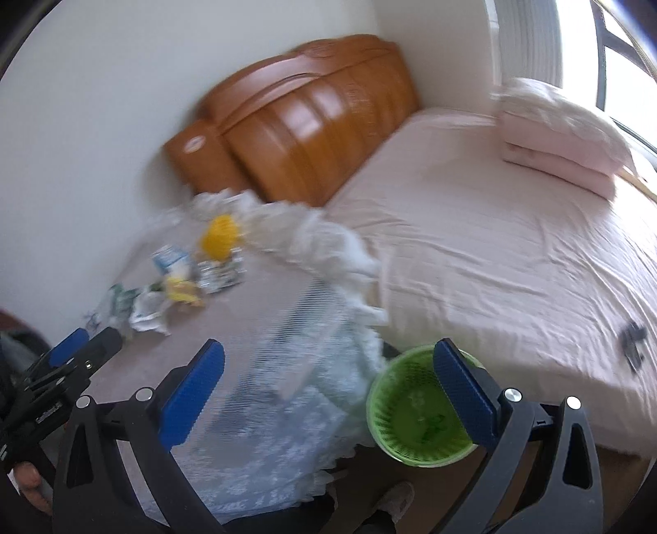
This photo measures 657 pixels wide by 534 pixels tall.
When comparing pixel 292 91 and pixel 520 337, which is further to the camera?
pixel 292 91

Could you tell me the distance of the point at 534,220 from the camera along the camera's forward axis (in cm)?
63.4

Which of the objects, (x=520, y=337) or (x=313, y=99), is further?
(x=313, y=99)

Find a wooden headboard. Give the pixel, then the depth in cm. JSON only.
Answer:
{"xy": [304, 123], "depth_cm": 75.8}

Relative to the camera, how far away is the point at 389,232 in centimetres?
76.5

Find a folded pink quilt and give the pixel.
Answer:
[563,135]

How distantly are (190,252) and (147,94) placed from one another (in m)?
0.516

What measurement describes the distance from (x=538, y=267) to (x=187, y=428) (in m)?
0.810

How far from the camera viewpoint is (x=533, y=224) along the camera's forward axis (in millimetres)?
626

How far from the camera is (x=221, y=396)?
264 mm

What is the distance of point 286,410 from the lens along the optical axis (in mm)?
315

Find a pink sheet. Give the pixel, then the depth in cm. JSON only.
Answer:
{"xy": [493, 246], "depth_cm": 63.0}

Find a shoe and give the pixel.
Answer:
(394,501)

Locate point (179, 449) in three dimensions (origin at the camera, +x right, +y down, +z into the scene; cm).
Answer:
(-19.4, 23.3, 22.3)

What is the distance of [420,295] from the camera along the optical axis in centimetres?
61.1

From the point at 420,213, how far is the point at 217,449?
2.685 feet

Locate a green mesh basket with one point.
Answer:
[415,415]

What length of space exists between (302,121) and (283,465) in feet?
3.150

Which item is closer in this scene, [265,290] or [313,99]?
[265,290]

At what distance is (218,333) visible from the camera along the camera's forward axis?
12.74 inches

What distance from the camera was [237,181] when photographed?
676 mm

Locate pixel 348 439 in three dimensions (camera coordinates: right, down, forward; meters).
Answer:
(0.051, 0.434, 0.543)
